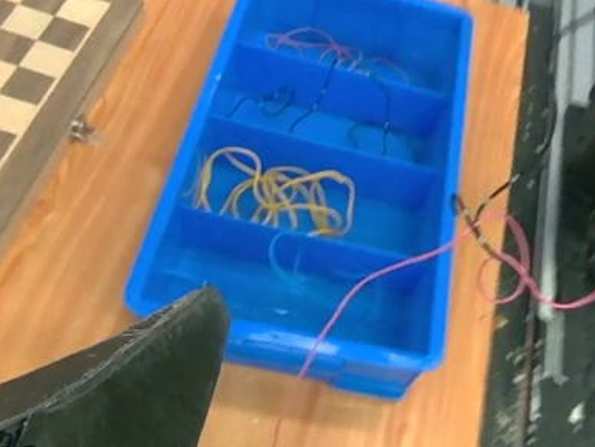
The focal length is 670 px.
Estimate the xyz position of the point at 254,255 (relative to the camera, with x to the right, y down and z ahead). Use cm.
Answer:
(-3.0, 2.4, 51.1)

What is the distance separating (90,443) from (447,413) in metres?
0.430

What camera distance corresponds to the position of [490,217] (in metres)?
0.584

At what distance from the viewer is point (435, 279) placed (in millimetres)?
449

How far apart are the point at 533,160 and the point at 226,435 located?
391 millimetres

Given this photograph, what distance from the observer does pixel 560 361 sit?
1.683 ft

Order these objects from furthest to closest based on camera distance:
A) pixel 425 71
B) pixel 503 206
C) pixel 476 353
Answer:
pixel 425 71, pixel 503 206, pixel 476 353

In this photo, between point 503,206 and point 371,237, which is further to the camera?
point 503,206

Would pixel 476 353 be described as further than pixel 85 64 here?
No

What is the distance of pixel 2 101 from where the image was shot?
552 millimetres

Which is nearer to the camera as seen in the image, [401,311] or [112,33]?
[401,311]

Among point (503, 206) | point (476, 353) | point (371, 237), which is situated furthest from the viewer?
point (503, 206)

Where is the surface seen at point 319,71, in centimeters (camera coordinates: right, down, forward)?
(2.0, -12.8, 57.3)

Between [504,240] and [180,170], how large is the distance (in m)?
0.288

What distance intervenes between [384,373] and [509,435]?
12.2 cm

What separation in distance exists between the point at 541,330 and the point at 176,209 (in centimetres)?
30.2

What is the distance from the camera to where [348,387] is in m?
0.479

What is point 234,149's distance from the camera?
53.9 centimetres

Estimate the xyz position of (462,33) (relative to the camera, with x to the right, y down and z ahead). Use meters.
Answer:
(0.146, -0.168, 0.576)

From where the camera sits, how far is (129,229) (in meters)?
0.536

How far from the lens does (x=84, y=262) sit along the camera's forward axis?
1.700 ft

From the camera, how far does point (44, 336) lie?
1.598 ft

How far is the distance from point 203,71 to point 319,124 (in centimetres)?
11.6
